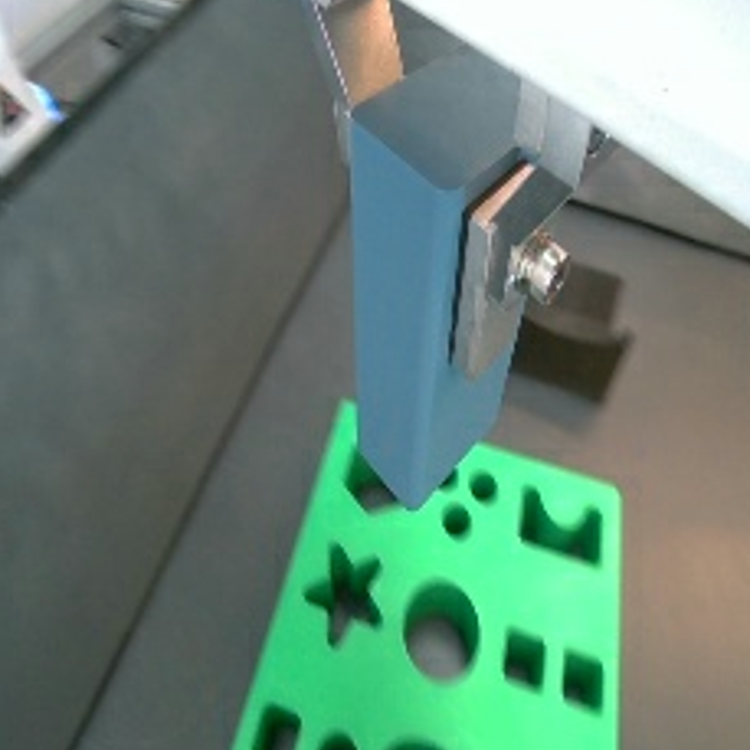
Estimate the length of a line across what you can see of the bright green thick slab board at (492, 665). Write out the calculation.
Physical span ~ 22.9 cm
Edges: (280, 604), (617, 701)
Apparent span = sqrt((617 - 280)**2 + (701 - 604)**2) = 351 px
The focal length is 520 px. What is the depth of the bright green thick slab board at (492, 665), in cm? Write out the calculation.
Depth = focal length * physical span / apparent span = 520 * 22.9 / 351 = 33.9 cm
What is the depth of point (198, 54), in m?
0.494
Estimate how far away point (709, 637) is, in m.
0.401
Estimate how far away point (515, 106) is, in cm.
12.9
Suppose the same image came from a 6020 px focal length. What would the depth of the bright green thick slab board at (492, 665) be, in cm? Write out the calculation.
Depth = focal length * physical span / apparent span = 6020 * 22.9 / 351 = 392.8 cm
